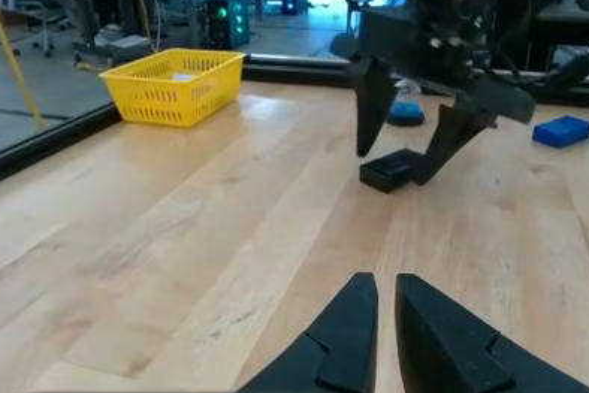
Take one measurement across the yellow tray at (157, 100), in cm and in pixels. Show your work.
Physical size ≈ 15.6 cm
Edge pixels: (108, 88), (239, 88)
Apparent size = 239 - 108 = 131 px
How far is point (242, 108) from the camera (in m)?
0.60
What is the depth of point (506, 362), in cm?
6.6
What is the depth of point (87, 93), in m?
3.39
